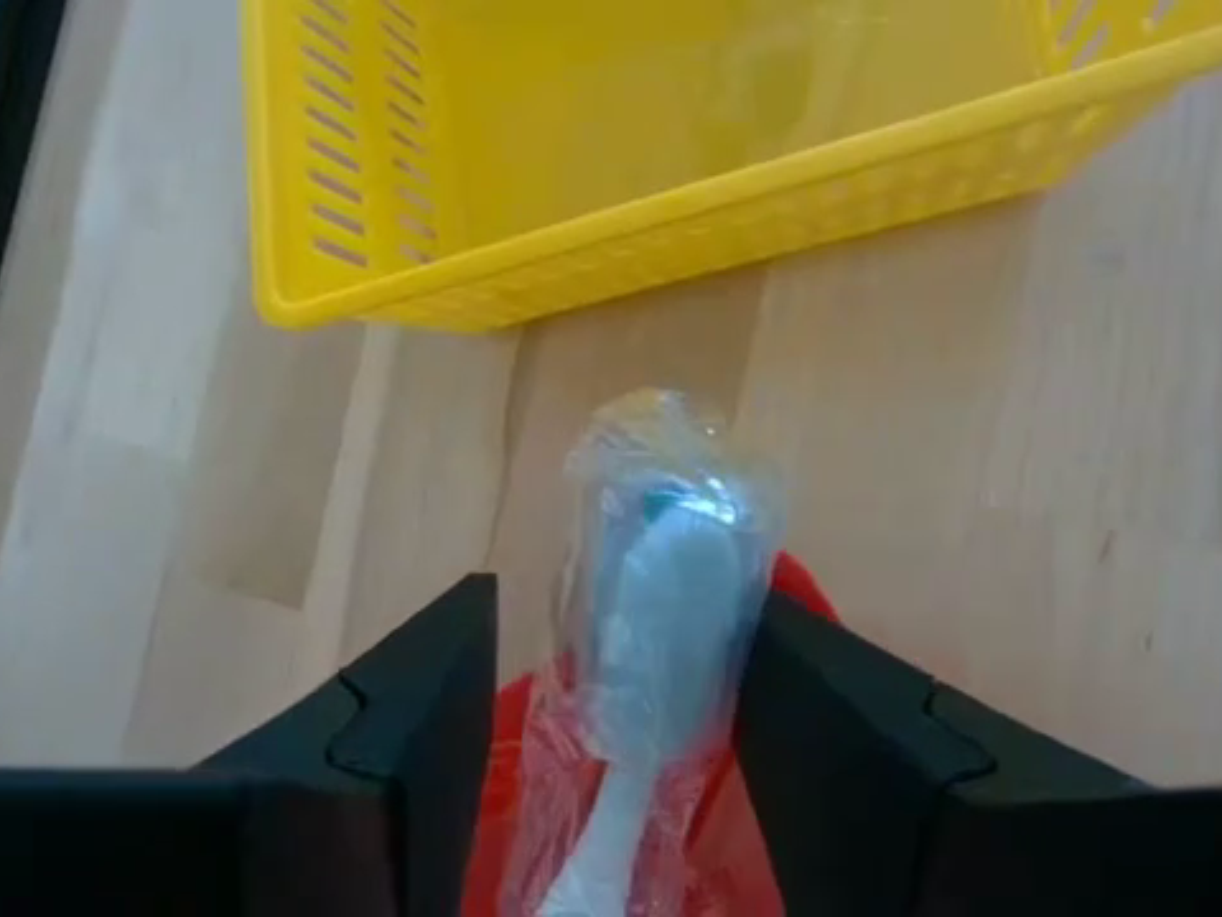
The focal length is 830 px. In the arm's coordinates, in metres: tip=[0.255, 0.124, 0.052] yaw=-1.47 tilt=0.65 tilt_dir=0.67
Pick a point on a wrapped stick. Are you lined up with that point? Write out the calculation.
Wrapped stick: at (655, 612)
Going straight down, the gripper lands at: (605, 610)
Error right in the picture ≈ 0.009 m
Error up in the picture ≈ -0.001 m
Picture right, in the arm's axes = (cos(yaw), sin(yaw)) = (cos(-1.47), sin(-1.47)) = (0.101, -0.995)
Picture up, in the arm's axes = (-sin(yaw), cos(yaw)) = (0.995, 0.101)
Move = error right × picture right + error up × picture up = 0.009 × (0.101, -0.995) + (-0.001) × (0.995, 0.101) = (0.000, -0.009) m
Goal = tip + move = (0.255, 0.124) + (0.000, -0.009) = (0.255, 0.115) m
Length of the move = √(0.000² + (-0.009)²) = 0.009 m
Lined up (within 0.02 m)? 0.009 < 0.02, so yes
